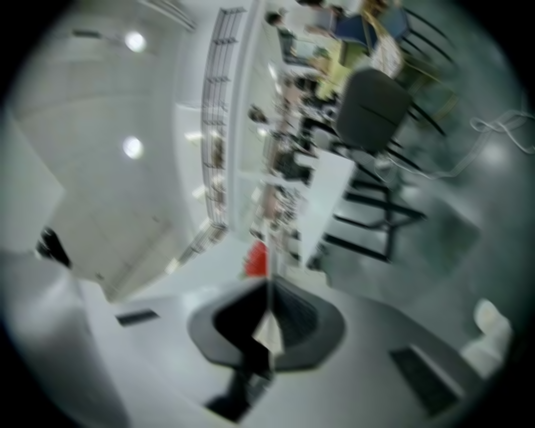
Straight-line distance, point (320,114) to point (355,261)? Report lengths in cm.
334 cm
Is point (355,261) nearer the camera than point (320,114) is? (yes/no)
Yes
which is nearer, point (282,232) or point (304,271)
Point (304,271)
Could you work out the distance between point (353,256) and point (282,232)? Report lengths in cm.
142 cm
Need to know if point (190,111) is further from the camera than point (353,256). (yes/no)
Yes
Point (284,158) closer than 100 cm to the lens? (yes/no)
No
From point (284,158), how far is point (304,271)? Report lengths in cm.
169 cm
